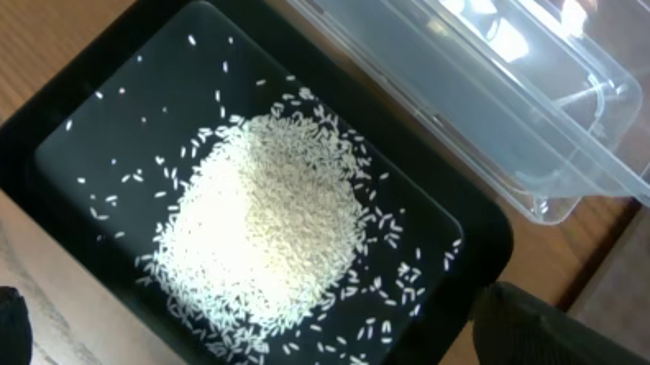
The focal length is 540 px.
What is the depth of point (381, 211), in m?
0.351
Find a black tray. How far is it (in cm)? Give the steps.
Pixel: (50, 148)
Endpoints: (151, 328), (361, 91)
Apparent size = sqrt((361 - 151)^2 + (328 - 91)^2) = 317 px
Physical size: about 20.0 cm
Distance = focal length * physical size / apparent size = 540 * 20.0 / 317 = 34.1 cm
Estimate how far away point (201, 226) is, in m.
0.334
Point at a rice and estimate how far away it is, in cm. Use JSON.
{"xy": [261, 222], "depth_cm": 33.9}
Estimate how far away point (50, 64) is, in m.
0.350
